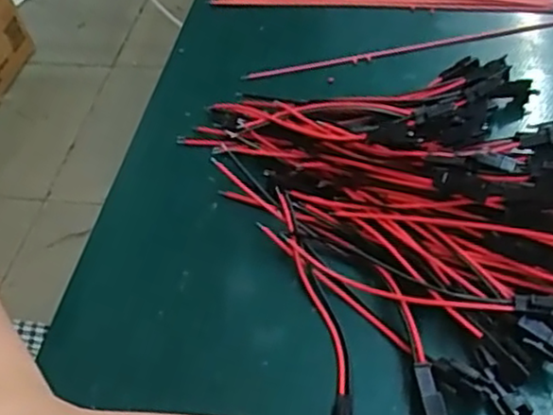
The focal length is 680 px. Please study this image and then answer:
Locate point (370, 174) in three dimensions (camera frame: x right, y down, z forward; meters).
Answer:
(0.035, -0.012, 0.256)

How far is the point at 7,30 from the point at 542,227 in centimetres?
144.6

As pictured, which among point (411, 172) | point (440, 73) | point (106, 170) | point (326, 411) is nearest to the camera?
point (326, 411)

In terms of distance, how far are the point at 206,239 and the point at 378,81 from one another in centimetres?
11.3

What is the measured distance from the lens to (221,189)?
280 mm

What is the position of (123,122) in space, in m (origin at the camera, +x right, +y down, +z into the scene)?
(-0.336, -0.186, 1.513)

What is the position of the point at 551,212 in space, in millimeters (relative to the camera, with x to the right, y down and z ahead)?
(90, 2, 220)

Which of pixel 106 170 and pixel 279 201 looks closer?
pixel 279 201

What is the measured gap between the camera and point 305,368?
0.226 m

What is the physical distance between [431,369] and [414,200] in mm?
62

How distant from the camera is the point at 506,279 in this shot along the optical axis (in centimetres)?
22.8

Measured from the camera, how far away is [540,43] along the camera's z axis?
0.325 metres

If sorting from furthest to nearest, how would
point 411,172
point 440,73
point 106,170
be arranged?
point 106,170, point 440,73, point 411,172

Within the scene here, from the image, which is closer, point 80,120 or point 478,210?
point 478,210

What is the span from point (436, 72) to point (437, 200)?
0.321ft

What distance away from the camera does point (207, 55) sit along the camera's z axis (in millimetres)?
334

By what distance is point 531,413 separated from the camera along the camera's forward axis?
204 mm

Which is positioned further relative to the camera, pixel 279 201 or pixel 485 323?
pixel 279 201

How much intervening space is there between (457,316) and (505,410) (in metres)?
0.033

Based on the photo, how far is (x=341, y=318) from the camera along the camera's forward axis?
0.237 meters

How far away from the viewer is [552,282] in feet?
0.716

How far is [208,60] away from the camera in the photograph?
1.087ft

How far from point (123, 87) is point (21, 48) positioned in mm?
223
